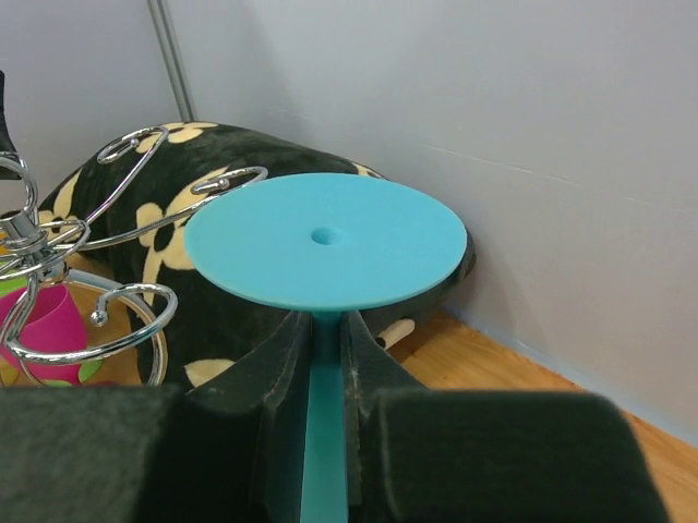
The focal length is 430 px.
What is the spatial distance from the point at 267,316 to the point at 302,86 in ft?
1.416

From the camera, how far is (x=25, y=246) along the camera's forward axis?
0.718 ft

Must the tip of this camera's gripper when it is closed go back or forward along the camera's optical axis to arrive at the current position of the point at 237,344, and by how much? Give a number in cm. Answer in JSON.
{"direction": "forward", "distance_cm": 22.1}

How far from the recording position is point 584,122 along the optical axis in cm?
38.6

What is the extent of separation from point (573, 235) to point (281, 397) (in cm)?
44.5

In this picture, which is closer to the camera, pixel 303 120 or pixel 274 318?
pixel 274 318

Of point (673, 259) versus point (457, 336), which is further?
point (457, 336)

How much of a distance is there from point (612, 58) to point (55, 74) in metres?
0.919

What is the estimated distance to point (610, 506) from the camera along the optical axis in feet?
0.094

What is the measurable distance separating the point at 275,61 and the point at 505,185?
0.430 metres

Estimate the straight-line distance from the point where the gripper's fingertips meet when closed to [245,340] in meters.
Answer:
0.240

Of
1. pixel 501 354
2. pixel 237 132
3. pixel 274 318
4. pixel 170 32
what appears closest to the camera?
pixel 274 318

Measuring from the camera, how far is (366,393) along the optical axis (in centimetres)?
7.5

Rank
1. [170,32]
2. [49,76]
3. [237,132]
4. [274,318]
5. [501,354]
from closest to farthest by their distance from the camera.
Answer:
[274,318] → [501,354] → [237,132] → [49,76] → [170,32]

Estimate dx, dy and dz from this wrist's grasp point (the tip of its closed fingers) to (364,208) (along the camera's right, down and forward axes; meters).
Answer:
(0.012, -0.035, -0.022)

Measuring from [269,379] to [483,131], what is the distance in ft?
1.475

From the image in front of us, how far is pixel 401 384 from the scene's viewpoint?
8.2 cm

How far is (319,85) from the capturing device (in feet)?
2.078

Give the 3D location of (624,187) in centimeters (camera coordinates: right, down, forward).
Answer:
(25.5, -6.5, 38.5)

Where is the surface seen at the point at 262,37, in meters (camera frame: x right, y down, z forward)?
(-0.135, -0.358, 0.682)

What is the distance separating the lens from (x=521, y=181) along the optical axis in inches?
18.02

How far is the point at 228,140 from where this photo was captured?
555mm

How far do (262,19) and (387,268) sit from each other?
690mm

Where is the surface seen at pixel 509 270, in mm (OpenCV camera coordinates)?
(202, 15, 521)

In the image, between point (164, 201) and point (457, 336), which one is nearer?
point (164, 201)

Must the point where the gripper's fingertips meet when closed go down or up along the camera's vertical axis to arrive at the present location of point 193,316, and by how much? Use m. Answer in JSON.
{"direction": "down", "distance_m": 0.033}

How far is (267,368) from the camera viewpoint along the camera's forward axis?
89 mm
